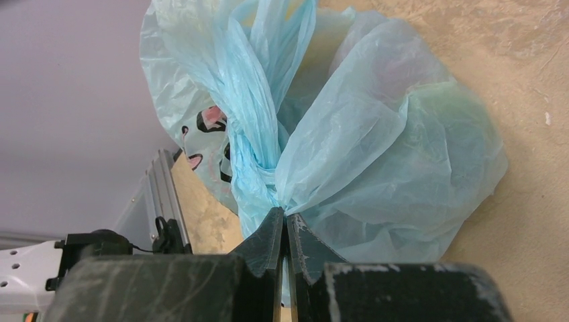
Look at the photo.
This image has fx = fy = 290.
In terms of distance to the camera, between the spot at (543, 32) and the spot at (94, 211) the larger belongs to the spot at (94, 211).
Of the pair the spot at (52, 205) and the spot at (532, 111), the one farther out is the spot at (52, 205).
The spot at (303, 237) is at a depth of 98 millimetres.
